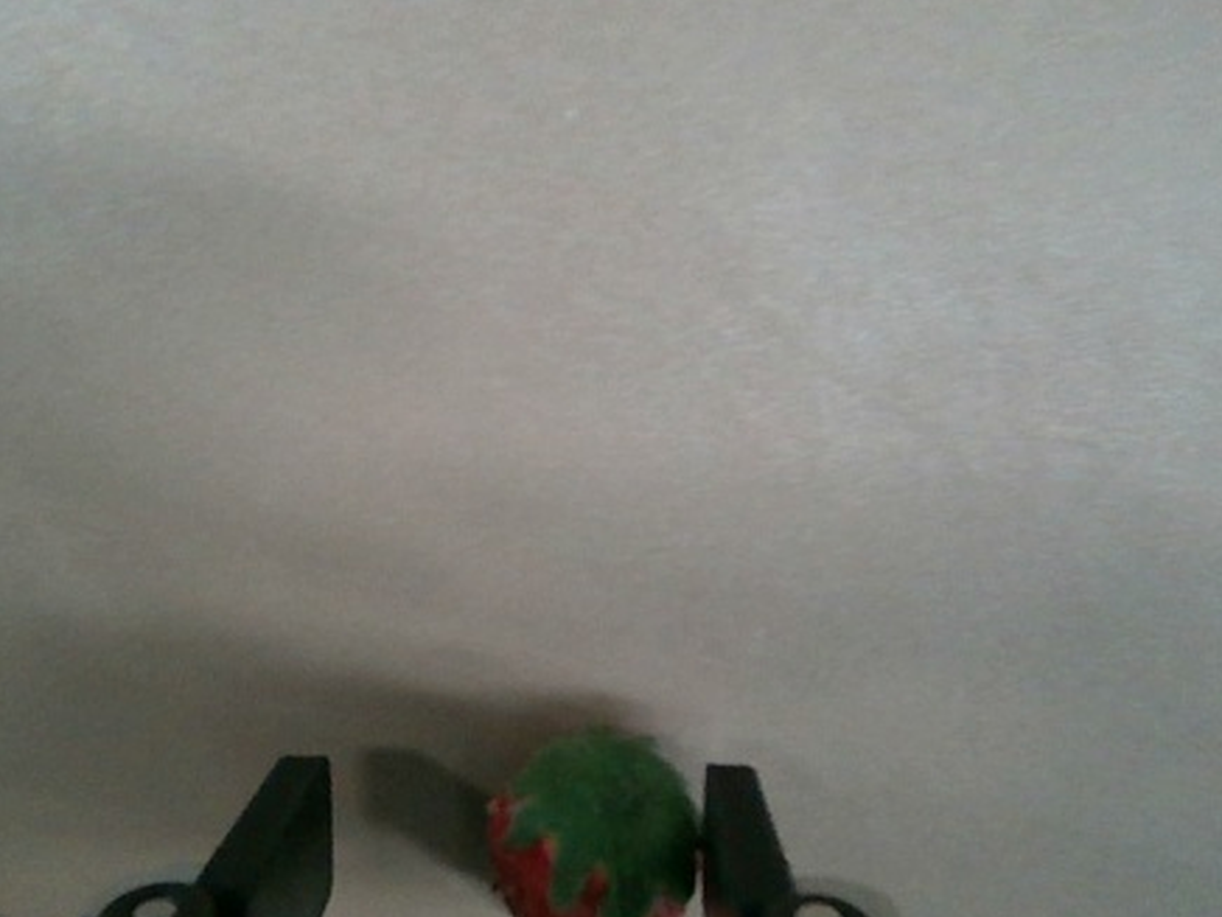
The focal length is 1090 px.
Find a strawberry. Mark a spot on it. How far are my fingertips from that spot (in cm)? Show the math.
Where the fingertips would meet: pixel (512, 857), depth ~ 16.4 cm
Strawberry: pixel (592, 828), depth ~ 14.3 cm
Ahead = object depth - fingertip depth = 14.3 - 16.4 = -2.1 cm
Right of the fingertips ~ 1.2 cm
Down from the fingertips ~ -1.2 cm
Distance = sqrt(ahead**2 + right**2 + down**2) = sqrt((-2.1)**2 + 1.2**2 + (-1.2)**2) = 2.7 cm
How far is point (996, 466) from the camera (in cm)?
16.6
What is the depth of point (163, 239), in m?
0.15
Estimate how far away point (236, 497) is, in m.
0.15
